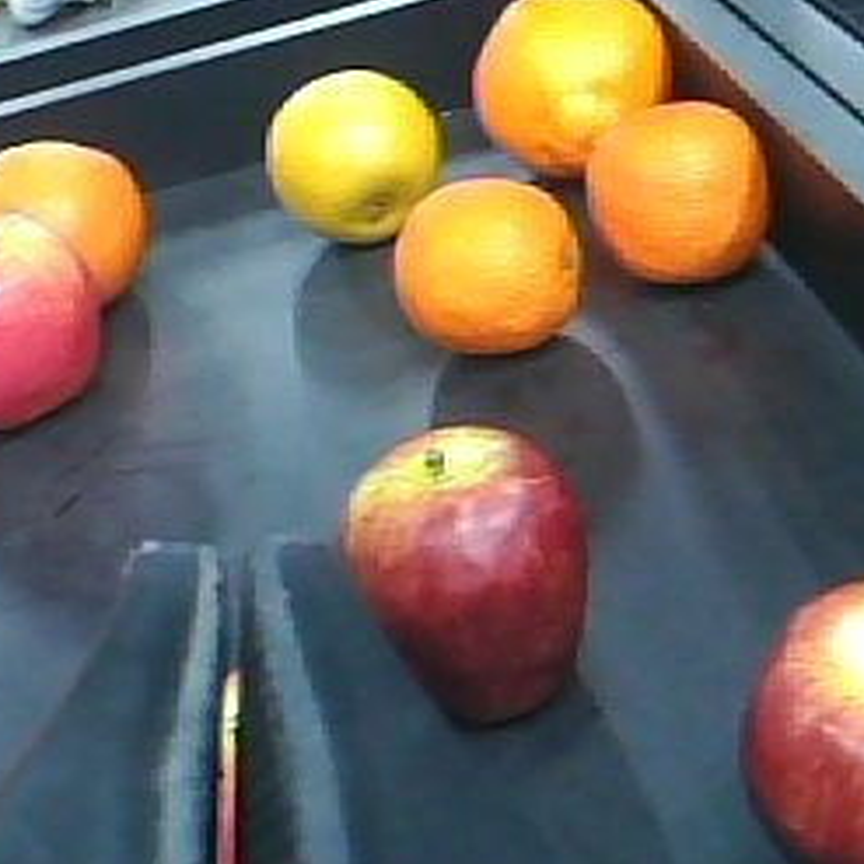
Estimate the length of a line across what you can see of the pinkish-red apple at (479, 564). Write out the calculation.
Actual span ≈ 8.4 cm
Opposite edges: (399, 443), (562, 687)
Span in the image = √((562 - 399)² + (687 - 443)²) = 293 px
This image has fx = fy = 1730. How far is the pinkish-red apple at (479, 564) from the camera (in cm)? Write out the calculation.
Distance = focal length × actual span / span in the image = 1730 × 8.4 / 293 = 49.6 cm
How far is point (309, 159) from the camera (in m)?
0.821
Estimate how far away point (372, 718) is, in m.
0.092
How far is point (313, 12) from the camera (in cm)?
107.9
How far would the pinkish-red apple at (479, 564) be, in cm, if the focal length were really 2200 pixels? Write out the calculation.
Distance = focal length × actual span / span in the image = 2200 × 8.4 / 293 = 63.1 cm
